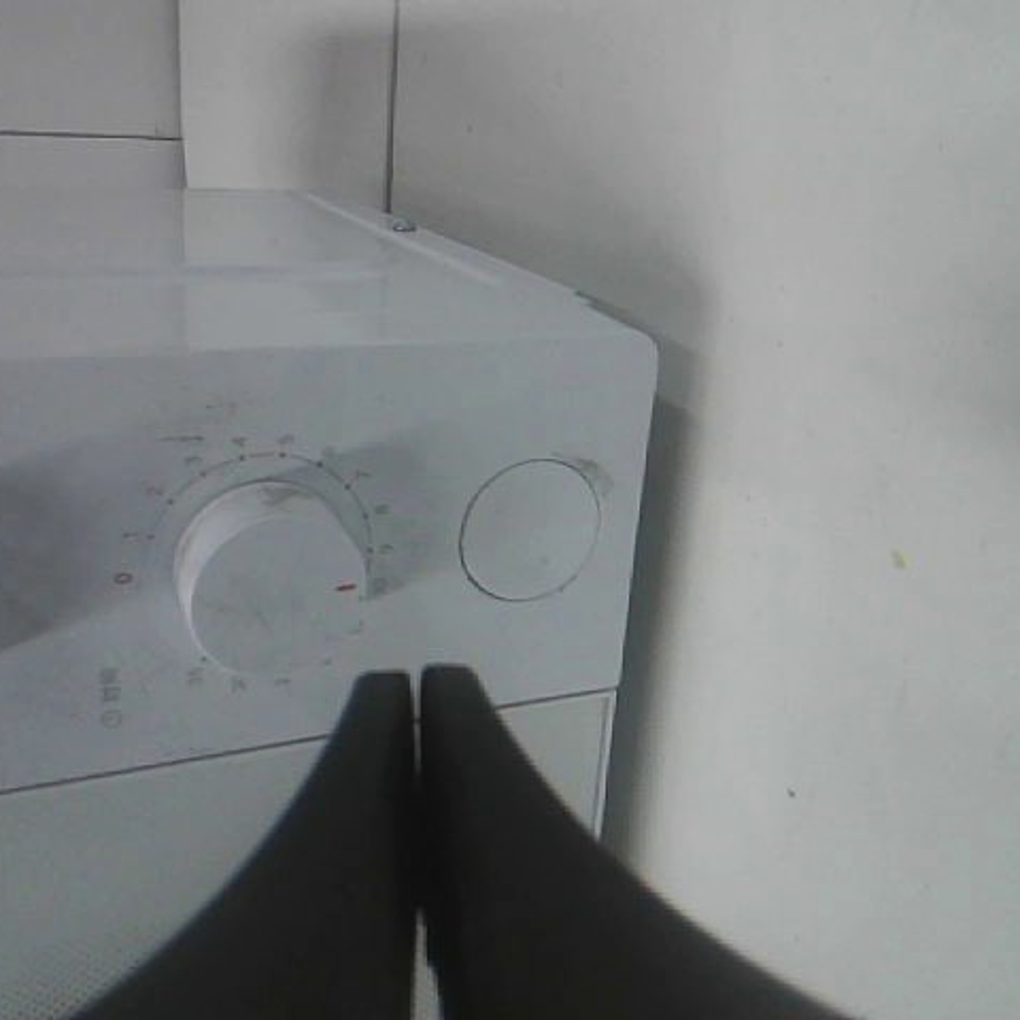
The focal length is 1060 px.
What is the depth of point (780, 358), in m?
0.22
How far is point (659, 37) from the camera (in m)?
0.27
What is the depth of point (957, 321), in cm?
18.2
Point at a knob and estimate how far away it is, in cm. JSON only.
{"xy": [268, 562], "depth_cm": 20.7}
